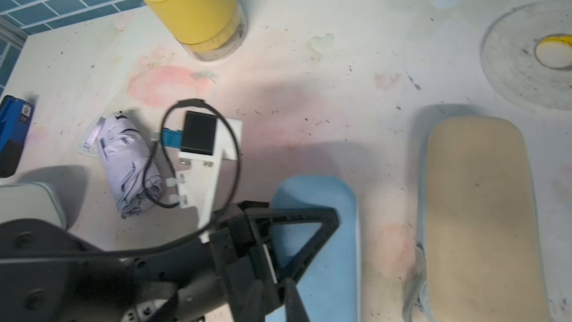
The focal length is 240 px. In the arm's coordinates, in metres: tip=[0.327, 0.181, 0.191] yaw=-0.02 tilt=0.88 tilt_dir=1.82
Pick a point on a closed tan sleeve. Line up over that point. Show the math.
Closed tan sleeve: at (481, 227)
Going straight down, the gripper lands at: (304, 275)
Gap right in the image ≈ 0.134 m
Gap up in the image ≈ 0.034 m
Image right, in the arm's axes = (cos(yaw), sin(yaw)) = (cos(-0.02), sin(-0.02)) = (1.000, -0.020)
Image up, in the arm's axes = (-sin(yaw), cos(yaw)) = (0.020, 1.000)
Move = gap right × image right + gap up × image up = 0.134 × (1.000, -0.020) + 0.034 × (0.020, 1.000) = (0.135, 0.031) m
Goal = tip + move = (0.327, 0.181) + (0.135, 0.031) = (0.462, 0.212) m
Length of the move = √(0.135² + 0.031²) = 0.139 m
Lined up before the move (within 0.02 m)? 0.139 ≥ 0.02, so no
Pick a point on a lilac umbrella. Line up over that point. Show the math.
Lilac umbrella: at (129, 167)
Going straight down, the gripper lands at: (304, 275)
Gap right in the image ≈ -0.246 m
Gap up in the image ≈ 0.113 m
Image right, in the arm's axes = (cos(yaw), sin(yaw)) = (cos(-0.02), sin(-0.02)) = (1.000, -0.020)
Image up, in the arm's axes = (-sin(yaw), cos(yaw)) = (0.020, 1.000)
Move = gap right × image right + gap up × image up = -0.246 × (1.000, -0.020) + 0.113 × (0.020, 1.000) = (-0.244, 0.118) m
Goal = tip + move = (0.327, 0.181) + (-0.244, 0.118) = (0.083, 0.299) m
Length of the move = √((-0.244)² + 0.118²) = 0.271 m
Lined up before the move (within 0.02 m)? 0.271 ≥ 0.02, so no
